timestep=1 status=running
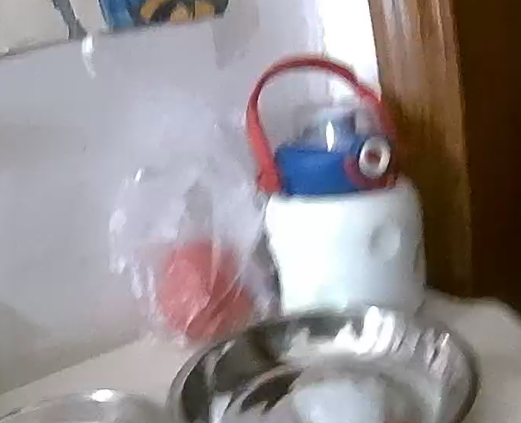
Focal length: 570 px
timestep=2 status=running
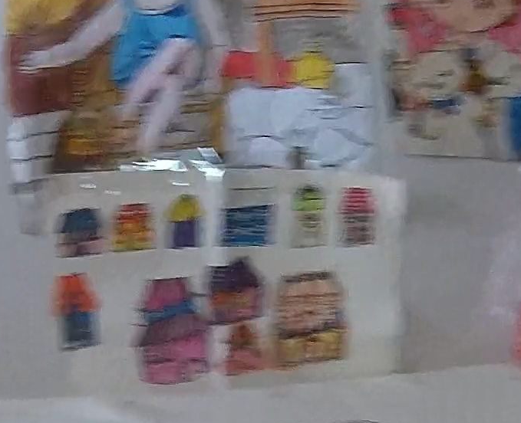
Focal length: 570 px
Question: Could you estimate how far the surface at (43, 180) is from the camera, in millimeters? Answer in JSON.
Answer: {"result_mm": 550}

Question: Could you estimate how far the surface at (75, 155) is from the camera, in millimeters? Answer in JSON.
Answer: {"result_mm": 555}

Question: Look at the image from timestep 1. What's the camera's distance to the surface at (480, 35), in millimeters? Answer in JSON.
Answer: {"result_mm": 395}

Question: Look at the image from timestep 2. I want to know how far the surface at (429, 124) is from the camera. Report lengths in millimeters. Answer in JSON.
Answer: {"result_mm": 614}

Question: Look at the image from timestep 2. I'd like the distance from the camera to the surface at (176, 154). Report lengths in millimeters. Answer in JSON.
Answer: {"result_mm": 571}

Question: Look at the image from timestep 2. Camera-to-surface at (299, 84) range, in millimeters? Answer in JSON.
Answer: {"result_mm": 591}

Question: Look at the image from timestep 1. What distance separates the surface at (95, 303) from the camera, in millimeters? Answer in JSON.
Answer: {"result_mm": 419}

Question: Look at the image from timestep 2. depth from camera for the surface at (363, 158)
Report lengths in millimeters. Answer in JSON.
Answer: {"result_mm": 601}

